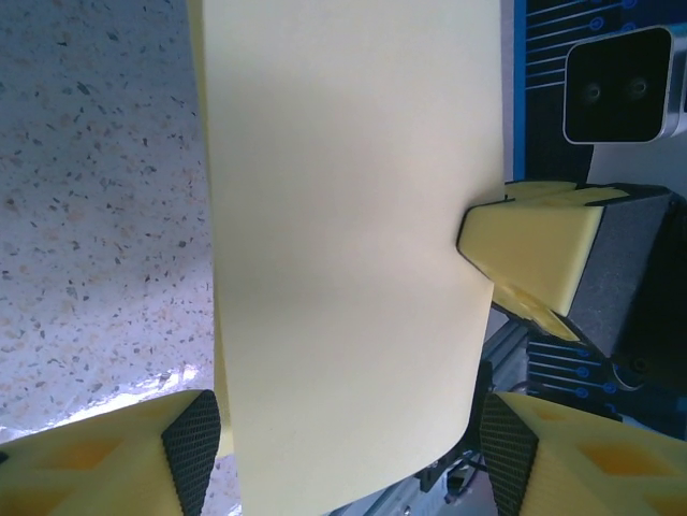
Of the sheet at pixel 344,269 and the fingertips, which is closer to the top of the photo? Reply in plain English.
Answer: The sheet at pixel 344,269 is closer to the top edge than the fingertips.
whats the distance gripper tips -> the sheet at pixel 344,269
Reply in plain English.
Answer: 4.0 cm away.
